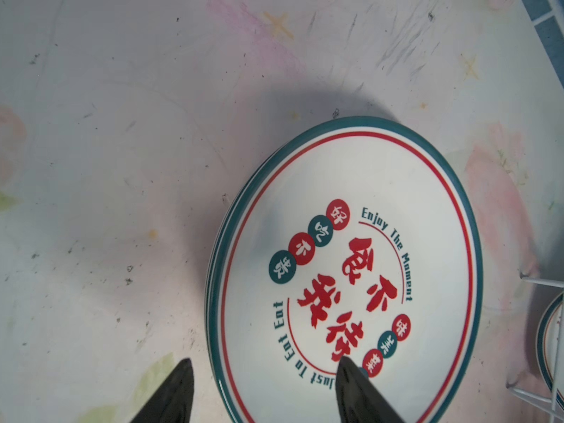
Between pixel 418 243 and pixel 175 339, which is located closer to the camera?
pixel 175 339

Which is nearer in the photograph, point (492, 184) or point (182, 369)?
point (182, 369)

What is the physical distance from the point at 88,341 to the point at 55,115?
108 mm

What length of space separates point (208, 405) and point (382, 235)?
154mm

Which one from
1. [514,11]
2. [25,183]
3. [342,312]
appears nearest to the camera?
[25,183]

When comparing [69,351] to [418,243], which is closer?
[69,351]

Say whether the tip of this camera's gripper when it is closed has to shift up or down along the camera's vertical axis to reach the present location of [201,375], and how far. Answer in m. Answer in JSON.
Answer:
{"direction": "down", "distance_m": 0.035}

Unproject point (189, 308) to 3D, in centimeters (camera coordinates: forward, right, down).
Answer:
(13.3, -5.5, 5.4)

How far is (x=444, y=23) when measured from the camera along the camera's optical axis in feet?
0.78

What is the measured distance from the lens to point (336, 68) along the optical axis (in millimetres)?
186

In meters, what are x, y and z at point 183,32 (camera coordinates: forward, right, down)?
(0.141, -0.058, -0.096)

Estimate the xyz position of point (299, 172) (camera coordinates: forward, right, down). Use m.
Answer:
(0.135, 0.009, -0.019)

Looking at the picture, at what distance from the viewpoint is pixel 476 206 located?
0.820ft

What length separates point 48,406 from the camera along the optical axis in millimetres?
102

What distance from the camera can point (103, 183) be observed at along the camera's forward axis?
0.12 meters

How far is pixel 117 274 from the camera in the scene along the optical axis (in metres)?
0.12

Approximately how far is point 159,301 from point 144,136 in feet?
0.28

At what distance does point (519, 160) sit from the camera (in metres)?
0.28

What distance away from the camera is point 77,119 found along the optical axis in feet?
0.38

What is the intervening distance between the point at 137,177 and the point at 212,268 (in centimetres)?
6.6

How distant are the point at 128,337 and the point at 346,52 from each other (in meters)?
0.23

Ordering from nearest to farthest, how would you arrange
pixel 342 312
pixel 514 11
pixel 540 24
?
pixel 342 312, pixel 514 11, pixel 540 24

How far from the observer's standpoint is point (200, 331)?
135 millimetres

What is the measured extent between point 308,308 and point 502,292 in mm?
248

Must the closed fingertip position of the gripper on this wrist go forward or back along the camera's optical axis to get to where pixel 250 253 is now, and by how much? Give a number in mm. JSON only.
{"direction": "forward", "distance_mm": 34}

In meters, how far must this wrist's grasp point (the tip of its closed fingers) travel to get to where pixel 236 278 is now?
0.04

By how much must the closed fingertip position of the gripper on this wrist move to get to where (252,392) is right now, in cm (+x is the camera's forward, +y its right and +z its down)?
(2.7, -0.7, 3.0)
